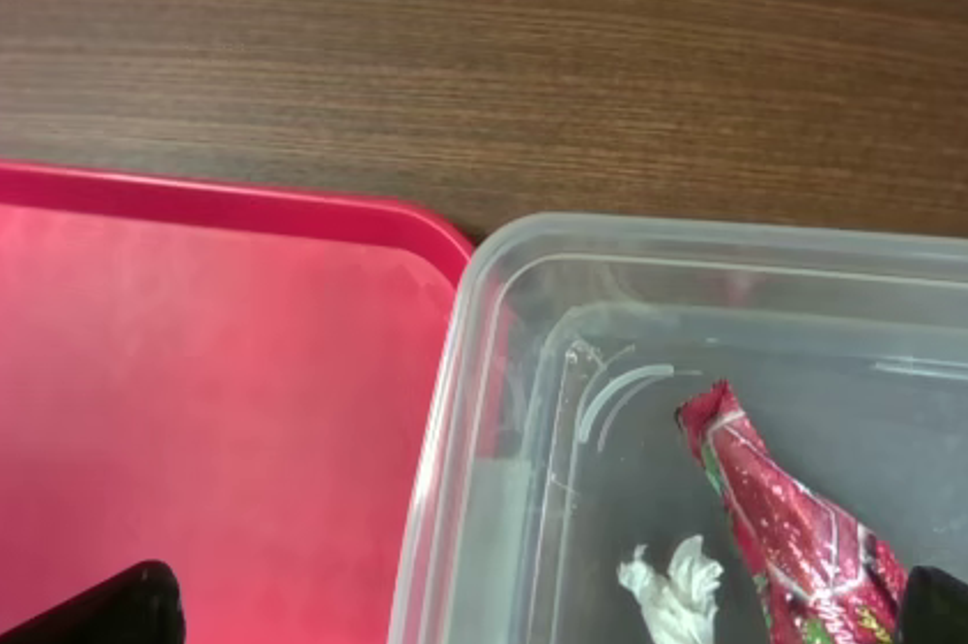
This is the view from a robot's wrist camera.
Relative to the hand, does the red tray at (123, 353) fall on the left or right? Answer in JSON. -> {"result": "left"}
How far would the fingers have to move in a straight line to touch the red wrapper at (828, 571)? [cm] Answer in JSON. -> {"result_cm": 14.9}
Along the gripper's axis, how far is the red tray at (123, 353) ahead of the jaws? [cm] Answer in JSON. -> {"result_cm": 17.3}
